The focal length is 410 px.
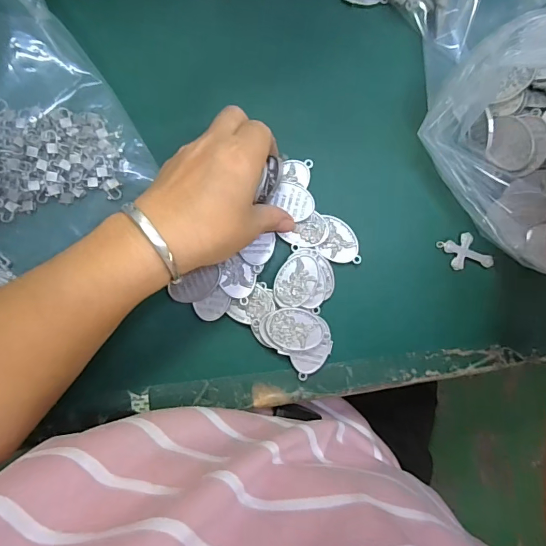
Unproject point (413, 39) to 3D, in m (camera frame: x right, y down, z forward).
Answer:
(0.111, -0.185, 0.322)

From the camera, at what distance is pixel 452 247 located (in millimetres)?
325

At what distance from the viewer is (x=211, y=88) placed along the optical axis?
31.5 centimetres

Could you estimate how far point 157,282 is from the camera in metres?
0.23

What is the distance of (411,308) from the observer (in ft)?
1.07

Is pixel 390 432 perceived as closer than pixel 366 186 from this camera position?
No

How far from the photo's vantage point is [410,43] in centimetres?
32.2

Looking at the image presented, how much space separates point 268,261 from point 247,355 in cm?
7.2

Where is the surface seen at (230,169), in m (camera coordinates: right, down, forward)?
(-0.024, -0.059, 0.232)

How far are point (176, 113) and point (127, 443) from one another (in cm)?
23.0

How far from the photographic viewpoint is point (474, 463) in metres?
0.96

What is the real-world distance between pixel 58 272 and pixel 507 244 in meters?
0.30

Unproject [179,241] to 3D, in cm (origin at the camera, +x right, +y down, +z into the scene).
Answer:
(-5.0, -1.7, 22.0)

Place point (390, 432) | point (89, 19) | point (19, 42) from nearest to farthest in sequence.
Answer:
point (19, 42) → point (89, 19) → point (390, 432)

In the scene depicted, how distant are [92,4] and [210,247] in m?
0.23

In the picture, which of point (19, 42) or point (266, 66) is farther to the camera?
point (266, 66)

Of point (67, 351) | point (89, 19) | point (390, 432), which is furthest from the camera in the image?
point (390, 432)

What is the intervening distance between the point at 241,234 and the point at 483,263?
0.20m

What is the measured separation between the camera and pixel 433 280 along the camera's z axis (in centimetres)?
32.8

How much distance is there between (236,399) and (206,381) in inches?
1.00

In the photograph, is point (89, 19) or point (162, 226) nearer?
point (162, 226)

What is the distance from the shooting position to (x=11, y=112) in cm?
29.1

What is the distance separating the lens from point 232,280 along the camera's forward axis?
301mm
